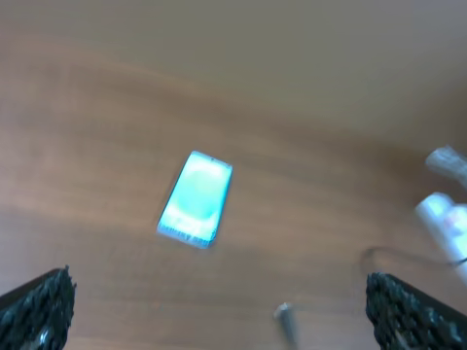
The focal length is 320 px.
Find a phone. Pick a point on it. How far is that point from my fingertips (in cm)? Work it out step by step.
Where the fingertips would meet: pixel (223, 287), depth ~ 9.5 cm
Phone: pixel (194, 207), depth ~ 38.8 cm
Ahead = object depth - fingertip depth = 38.8 - 9.5 = 29.3 cm
Right of the fingertips ~ -3.9 cm
Down from the fingertips ~ 0.5 cm
Distance = sqrt(ahead**2 + right**2 + down**2) = sqrt(29.3**2 + (-3.9)**2 + 0.5**2) = 29.6 cm
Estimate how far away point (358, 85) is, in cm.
68.4
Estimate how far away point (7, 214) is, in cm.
29.9
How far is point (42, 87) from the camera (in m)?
0.44
